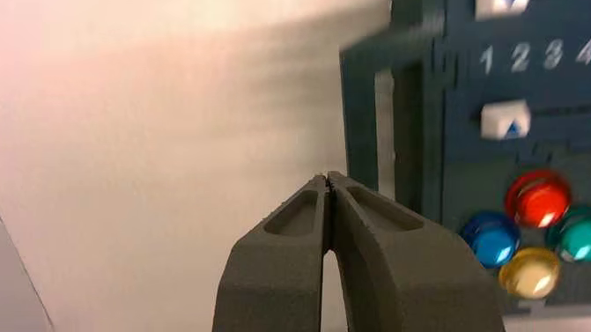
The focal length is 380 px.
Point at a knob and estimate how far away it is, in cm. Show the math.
Position in the image: (537, 197)
Edges: (519, 223), (557, 174)
Apparent size = sqrt((557 - 519)^2 + (223 - 174)^2) = 62 px
Real size: about 3.3 cm
Distance from the camera = focal length * real size / apparent size = 380 * 3.3 / 62 = 20.2 cm
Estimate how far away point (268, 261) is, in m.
0.076
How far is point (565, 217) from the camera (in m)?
0.211
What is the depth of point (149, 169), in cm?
30.4
